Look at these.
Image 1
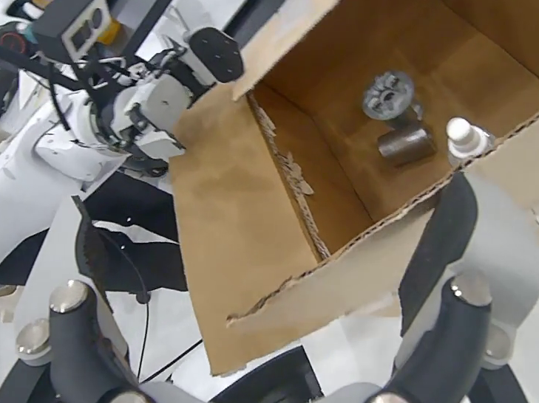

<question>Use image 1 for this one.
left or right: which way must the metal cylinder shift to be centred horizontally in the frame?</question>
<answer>Left</answer>
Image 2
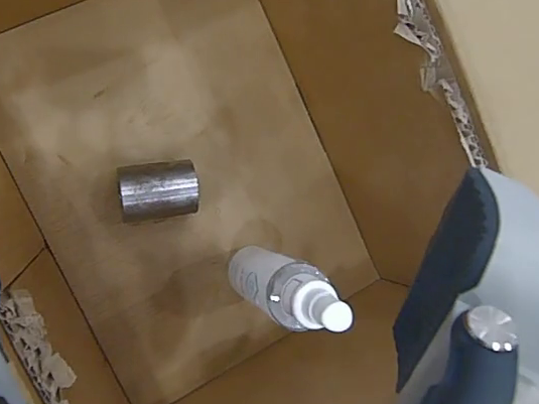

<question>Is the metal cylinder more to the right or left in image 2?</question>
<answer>Left</answer>
